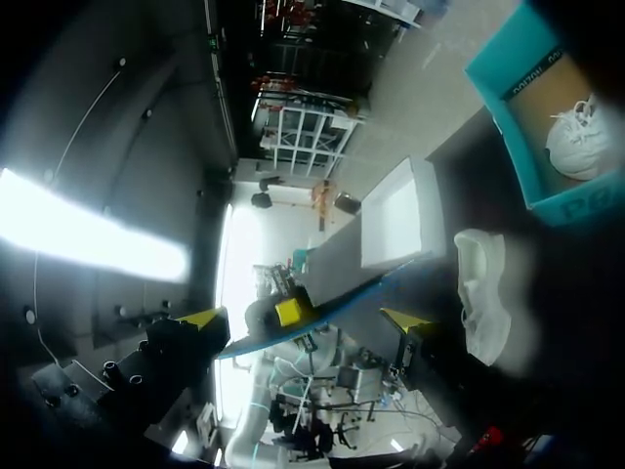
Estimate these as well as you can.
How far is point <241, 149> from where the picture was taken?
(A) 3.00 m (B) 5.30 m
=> B
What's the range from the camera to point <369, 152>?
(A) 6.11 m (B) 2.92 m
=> B
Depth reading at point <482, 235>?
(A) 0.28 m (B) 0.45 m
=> A
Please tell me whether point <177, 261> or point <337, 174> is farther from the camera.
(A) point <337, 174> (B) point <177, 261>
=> A
